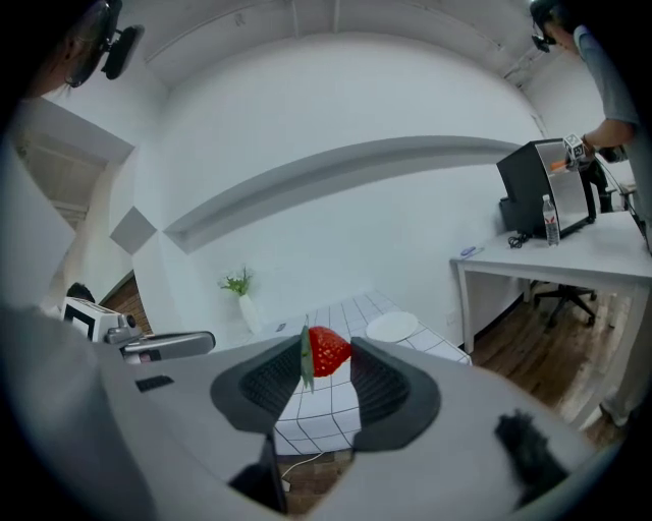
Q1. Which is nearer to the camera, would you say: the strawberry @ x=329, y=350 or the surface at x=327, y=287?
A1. the strawberry @ x=329, y=350

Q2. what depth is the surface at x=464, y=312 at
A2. 800 mm

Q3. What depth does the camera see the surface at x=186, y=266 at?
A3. 744 mm

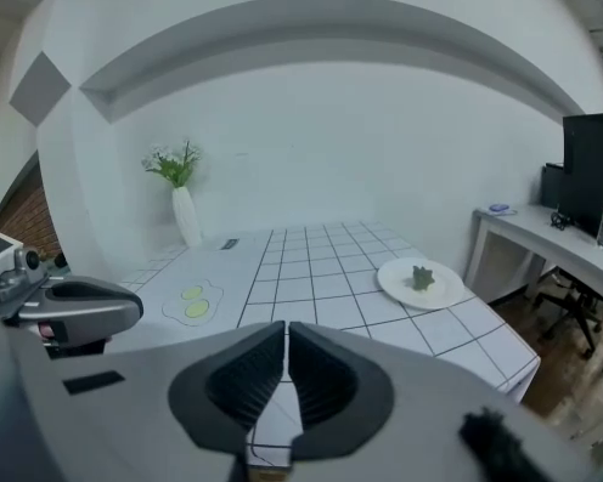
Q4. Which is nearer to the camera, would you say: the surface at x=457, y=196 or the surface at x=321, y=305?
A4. the surface at x=321, y=305

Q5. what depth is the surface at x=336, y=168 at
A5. 589 mm

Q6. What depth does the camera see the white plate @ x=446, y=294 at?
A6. 258 mm

